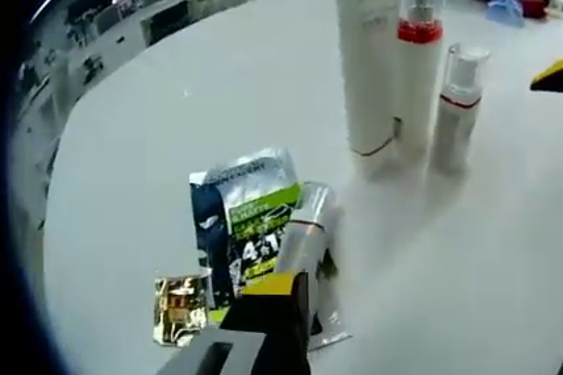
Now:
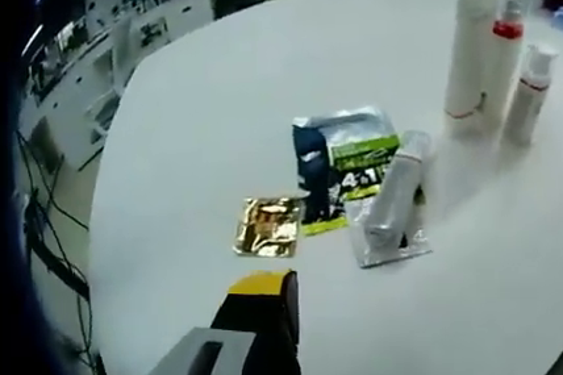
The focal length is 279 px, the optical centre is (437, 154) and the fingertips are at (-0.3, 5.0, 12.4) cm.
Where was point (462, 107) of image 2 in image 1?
[370, 141]
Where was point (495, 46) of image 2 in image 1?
[404, 57]
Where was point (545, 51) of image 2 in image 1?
[470, 55]
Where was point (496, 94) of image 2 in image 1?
[414, 115]
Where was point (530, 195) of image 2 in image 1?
[469, 240]
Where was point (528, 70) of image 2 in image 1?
[449, 82]
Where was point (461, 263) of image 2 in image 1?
[389, 346]
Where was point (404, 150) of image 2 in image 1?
[300, 212]
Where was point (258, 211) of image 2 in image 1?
[168, 294]
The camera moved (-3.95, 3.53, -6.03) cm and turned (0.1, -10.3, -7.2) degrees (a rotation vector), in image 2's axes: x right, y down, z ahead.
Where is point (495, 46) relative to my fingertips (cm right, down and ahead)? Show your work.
Match in image 1: (404, 57)
Lens distortion: too large to triangulate
Depth by eye ≈ 27.1 cm
Right of the camera ≈ 6.0 cm
Down from the camera ≈ -11.2 cm
Offset = (right, down, depth) − fingertips = (6.0, -11.2, 27.1) − (-0.3, 5.0, 12.4) = (6.3, -16.2, 14.7) cm
Would closing now pinch that exact spot? no
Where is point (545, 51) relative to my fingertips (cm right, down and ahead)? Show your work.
Match in image 1: (470, 55)
Lens distortion: too large to triangulate
Depth by eye ≈ 24.9 cm
Right of the camera ≈ 10.7 cm
Down from the camera ≈ -10.2 cm
Offset = (right, down, depth) − fingertips = (10.7, -10.2, 24.9) − (-0.3, 5.0, 12.4) = (11.0, -15.2, 12.5) cm
Would closing now pinch that exact spot? no
